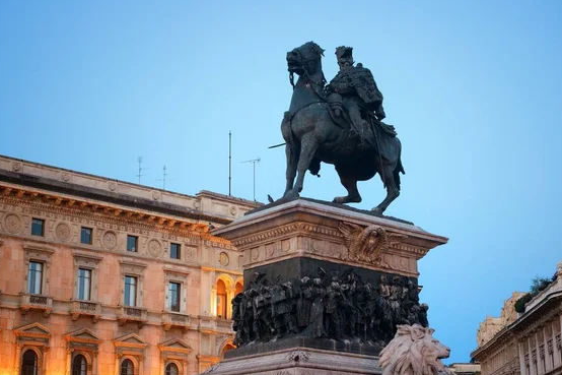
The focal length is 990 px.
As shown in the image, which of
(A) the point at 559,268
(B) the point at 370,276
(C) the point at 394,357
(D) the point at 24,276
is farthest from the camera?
(A) the point at 559,268

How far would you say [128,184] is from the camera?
53.5 meters

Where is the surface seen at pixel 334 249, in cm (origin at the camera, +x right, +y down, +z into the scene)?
(85, 99, 1573)

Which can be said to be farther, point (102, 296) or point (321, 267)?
point (102, 296)

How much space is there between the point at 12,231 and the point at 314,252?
3571 centimetres

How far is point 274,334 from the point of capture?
15.3 metres

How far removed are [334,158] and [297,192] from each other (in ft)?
4.17

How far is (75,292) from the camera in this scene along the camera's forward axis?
164ft

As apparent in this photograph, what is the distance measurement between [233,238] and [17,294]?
33.7 metres

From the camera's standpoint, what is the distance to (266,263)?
52.1 ft

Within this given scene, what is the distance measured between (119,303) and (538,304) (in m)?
28.6

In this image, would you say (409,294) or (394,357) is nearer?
(394,357)

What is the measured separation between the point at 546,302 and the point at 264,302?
49550 millimetres

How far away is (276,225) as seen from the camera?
615 inches

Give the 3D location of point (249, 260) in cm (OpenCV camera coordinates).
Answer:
(-53, 121, 1634)

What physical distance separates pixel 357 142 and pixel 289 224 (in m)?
2.27

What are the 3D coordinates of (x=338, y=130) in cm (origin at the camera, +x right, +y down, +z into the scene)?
(97, -96, 1663)

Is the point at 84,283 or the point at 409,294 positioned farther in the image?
the point at 84,283

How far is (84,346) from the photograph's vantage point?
49.6m

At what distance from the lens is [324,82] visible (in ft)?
56.3

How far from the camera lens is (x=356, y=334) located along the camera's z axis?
611 inches

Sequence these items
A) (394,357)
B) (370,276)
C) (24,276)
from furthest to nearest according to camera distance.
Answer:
1. (24,276)
2. (370,276)
3. (394,357)

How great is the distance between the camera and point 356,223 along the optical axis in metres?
15.9
